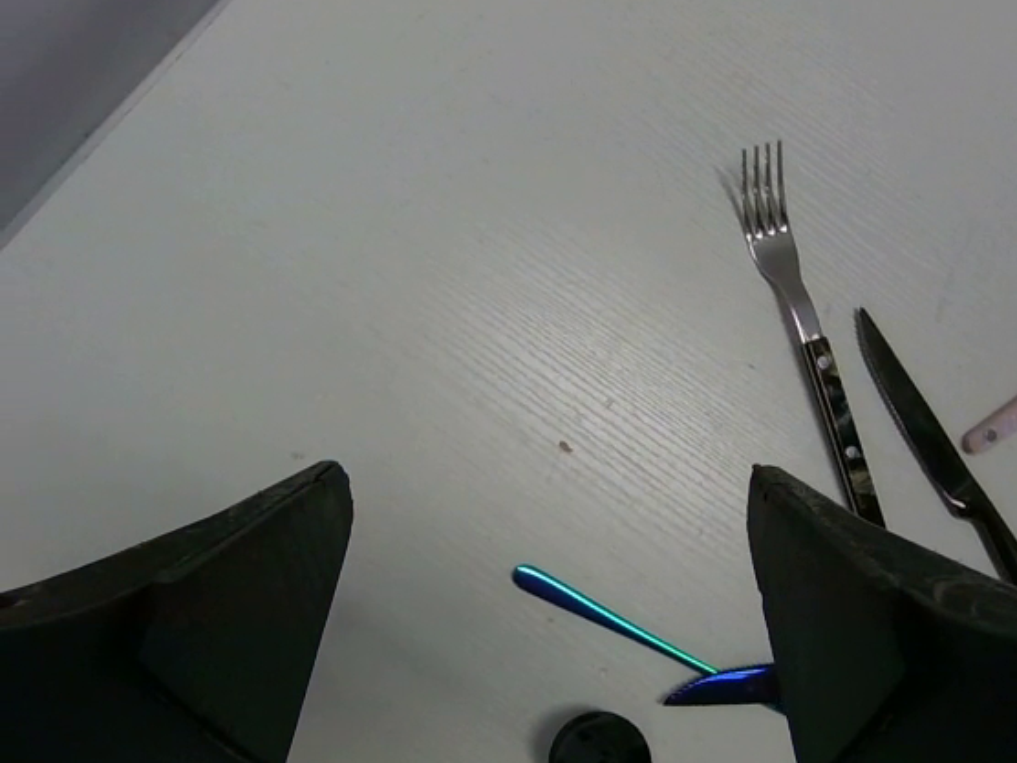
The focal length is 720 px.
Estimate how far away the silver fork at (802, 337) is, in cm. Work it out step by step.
Physical span ≈ 18.4 cm
Opposite edges: (751, 151), (847, 500)
Span in the image = √((847 − 751)² + (500 − 151)²) = 362 px
Depth = focal length × physical span / span in the image = 720 × 18.4 / 362 = 36.6 cm
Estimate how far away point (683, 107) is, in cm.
36.5
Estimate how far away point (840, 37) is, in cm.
38.4
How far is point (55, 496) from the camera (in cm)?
30.2
